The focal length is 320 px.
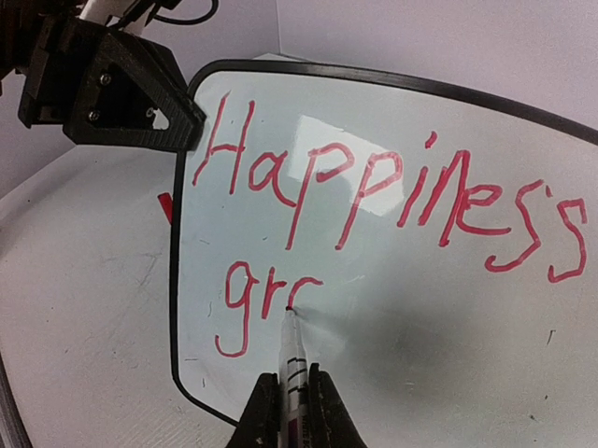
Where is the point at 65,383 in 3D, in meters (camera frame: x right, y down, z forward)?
(-0.200, 0.140, 0.212)

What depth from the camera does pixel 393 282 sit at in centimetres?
12.3

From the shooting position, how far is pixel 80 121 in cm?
14.4

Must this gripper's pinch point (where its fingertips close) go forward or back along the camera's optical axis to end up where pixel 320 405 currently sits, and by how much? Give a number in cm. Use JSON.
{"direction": "back", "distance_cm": 2.2}

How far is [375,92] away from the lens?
0.112 m

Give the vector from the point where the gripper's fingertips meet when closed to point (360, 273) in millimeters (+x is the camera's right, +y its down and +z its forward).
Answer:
(25, -31, 34)

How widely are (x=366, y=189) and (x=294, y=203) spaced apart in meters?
0.031

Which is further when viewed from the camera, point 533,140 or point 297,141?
point 297,141

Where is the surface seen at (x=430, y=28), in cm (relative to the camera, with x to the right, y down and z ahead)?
(24.2, -34.5, 45.8)

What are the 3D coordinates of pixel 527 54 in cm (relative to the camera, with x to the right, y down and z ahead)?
(36.8, -26.6, 36.1)

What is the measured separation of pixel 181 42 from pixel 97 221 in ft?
1.388

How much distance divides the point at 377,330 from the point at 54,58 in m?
0.206

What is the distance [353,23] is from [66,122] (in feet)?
1.962

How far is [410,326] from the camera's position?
124 mm

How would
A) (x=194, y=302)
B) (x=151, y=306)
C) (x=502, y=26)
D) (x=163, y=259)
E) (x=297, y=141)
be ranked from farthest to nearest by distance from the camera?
1. (x=502, y=26)
2. (x=163, y=259)
3. (x=151, y=306)
4. (x=194, y=302)
5. (x=297, y=141)

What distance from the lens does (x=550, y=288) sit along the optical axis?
0.097 meters

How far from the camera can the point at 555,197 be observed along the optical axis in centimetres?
9.2

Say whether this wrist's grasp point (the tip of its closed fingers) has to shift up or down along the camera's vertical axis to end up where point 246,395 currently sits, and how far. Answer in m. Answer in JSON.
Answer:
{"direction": "down", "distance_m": 0.048}

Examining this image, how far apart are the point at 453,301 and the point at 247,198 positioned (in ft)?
0.321

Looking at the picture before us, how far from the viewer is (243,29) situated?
642 mm

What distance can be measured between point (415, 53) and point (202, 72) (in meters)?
0.520

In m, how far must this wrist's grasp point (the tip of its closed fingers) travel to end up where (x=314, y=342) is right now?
0.050

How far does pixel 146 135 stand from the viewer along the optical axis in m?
0.144

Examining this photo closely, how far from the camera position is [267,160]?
135 millimetres

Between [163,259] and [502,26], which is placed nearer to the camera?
[163,259]

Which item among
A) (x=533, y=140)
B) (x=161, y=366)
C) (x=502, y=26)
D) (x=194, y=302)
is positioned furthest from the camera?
(x=502, y=26)

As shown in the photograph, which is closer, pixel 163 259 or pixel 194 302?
pixel 194 302
